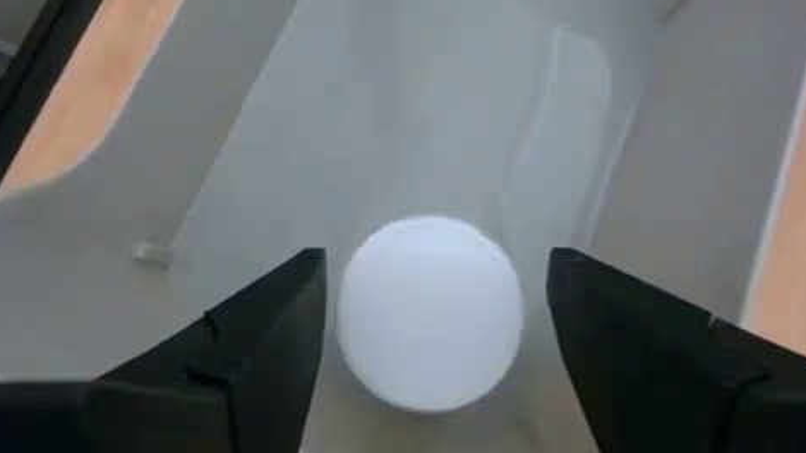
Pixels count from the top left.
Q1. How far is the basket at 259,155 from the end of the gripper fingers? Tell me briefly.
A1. Distance is 0.097m.

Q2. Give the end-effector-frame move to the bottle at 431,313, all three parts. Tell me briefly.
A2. The move is 0.002m to the left, 0.002m down and 0.013m back.

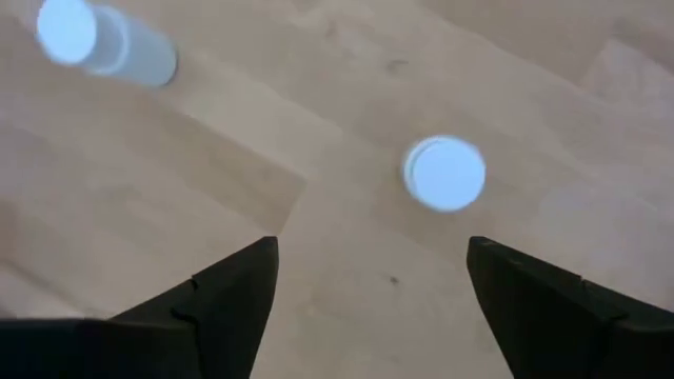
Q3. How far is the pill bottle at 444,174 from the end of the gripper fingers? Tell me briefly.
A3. Distance is 0.087m.

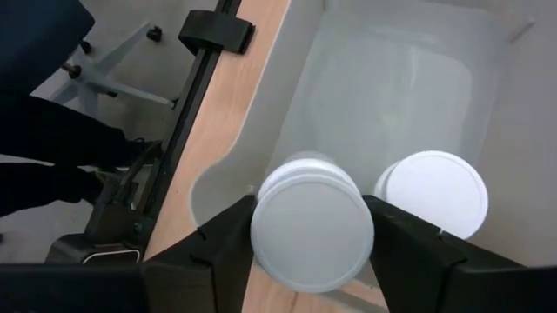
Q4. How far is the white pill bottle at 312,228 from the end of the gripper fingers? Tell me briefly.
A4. Distance is 0.027m.

